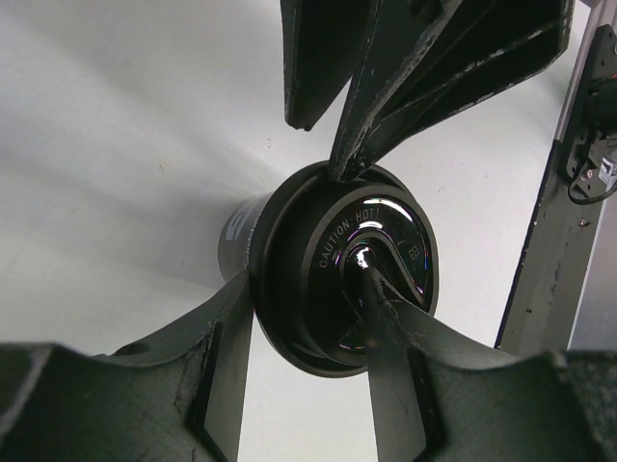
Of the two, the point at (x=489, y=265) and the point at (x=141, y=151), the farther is the point at (x=489, y=265).
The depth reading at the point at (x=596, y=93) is 42 centimetres.
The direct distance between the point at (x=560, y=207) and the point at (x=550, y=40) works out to 37 centimetres.
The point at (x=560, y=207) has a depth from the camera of 41 centimetres.
